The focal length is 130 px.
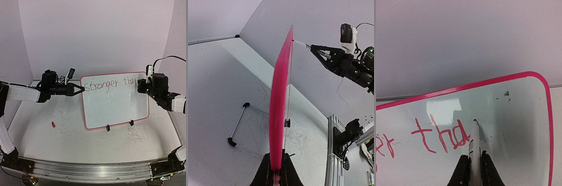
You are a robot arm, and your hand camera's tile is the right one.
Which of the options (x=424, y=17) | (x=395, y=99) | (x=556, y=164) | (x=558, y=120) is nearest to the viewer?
(x=556, y=164)

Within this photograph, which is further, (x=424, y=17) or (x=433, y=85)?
(x=433, y=85)

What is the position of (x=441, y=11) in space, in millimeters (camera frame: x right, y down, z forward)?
(-87, -251, 356)

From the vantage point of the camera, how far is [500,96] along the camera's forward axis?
0.139m

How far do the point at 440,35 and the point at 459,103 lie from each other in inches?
13.90

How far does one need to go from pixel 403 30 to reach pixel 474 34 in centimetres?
26.0

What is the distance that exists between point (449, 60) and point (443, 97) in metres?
0.365

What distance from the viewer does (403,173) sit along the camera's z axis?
15.8 cm

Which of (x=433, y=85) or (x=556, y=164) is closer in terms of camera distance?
(x=556, y=164)

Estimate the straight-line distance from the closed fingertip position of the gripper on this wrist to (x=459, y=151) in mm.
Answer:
60

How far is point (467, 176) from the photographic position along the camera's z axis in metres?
0.072

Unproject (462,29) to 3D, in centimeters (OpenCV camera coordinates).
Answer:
(-2.3, -20.2, 39.4)

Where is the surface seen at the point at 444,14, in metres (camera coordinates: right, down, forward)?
(-0.080, -0.244, 0.363)

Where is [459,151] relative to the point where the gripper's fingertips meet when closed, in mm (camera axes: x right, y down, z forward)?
(-17, 18, 55)

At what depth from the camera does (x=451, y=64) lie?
1.626 ft

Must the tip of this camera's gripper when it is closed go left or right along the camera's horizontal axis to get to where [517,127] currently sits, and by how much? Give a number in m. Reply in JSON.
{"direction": "right", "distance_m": 0.048}

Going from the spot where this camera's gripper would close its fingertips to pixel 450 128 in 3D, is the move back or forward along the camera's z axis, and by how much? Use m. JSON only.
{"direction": "forward", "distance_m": 0.053}

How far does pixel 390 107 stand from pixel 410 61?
0.417 m

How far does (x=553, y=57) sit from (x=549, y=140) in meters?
0.378

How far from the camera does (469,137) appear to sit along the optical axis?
0.478ft

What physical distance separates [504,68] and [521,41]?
0.120m

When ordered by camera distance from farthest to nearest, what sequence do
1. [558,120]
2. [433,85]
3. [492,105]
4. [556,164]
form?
[433,85] → [558,120] → [556,164] → [492,105]

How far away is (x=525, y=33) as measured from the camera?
366 millimetres

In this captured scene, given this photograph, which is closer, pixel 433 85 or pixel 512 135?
pixel 512 135

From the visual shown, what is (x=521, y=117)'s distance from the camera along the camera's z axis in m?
0.139

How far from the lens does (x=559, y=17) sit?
0.982ft

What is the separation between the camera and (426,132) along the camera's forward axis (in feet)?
0.490
